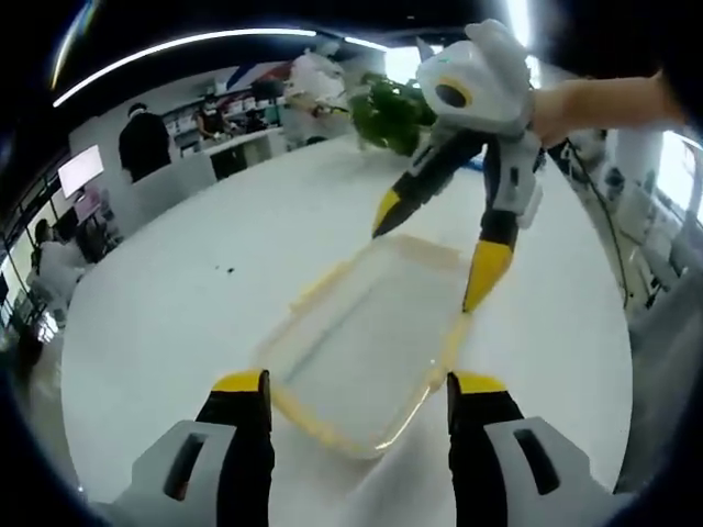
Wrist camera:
### Kindly provide the distance between the white round table seen at (165, 307) and the point at (375, 154).
[A] 36.3 centimeters [B] 78.6 centimeters [C] 170.2 centimeters
[B]

### Kindly provide the distance between the point at (376, 119) and the green plant seen at (391, 110).
[A] 1.4 centimeters [B] 5.1 centimeters [C] 2.7 centimeters
[B]

### Kindly provide the distance between the point at (376, 340) and the point at (268, 88).
[A] 202.8 centimeters [B] 95.4 centimeters [C] 431.2 centimeters [D] 916.9 centimeters
[C]

### Kindly provide the distance between the point at (391, 369) and the point at (197, 331).
[A] 23.7 centimeters [B] 11.1 centimeters
[A]

### How far into the scene is the white round table seen at (165, 307), counting from the camera?
[A] 121.8 centimeters [B] 73.2 centimeters [C] 44.0 centimeters [D] 26.5 centimeters
[D]

### I'd like the distance from the camera to the point at (375, 154).
[A] 78.6 centimeters [B] 15.0 centimeters [C] 45.3 centimeters [D] 26.1 centimeters
[A]

